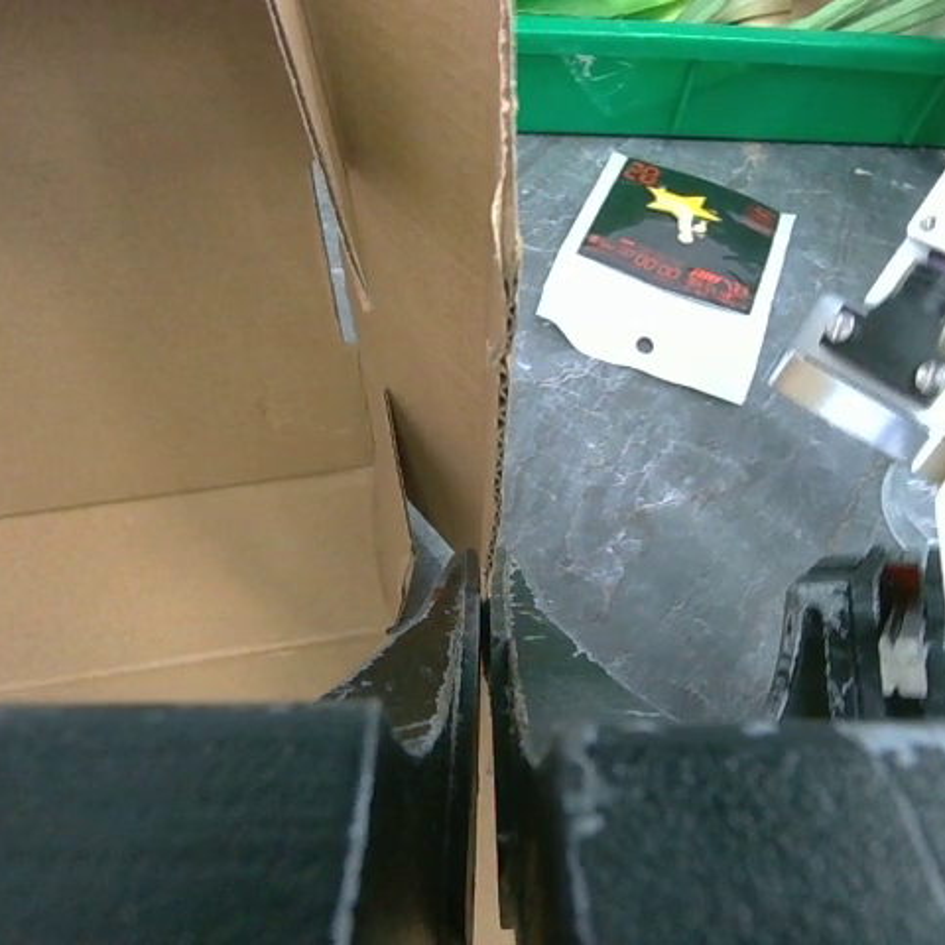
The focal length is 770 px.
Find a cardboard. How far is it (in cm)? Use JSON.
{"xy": [138, 467], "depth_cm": 24.0}
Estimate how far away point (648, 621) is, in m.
0.265
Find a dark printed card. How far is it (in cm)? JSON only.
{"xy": [676, 231], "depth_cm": 35.3}
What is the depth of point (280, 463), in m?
0.249
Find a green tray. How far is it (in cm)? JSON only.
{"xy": [593, 77], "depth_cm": 35.3}
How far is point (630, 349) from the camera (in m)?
0.319
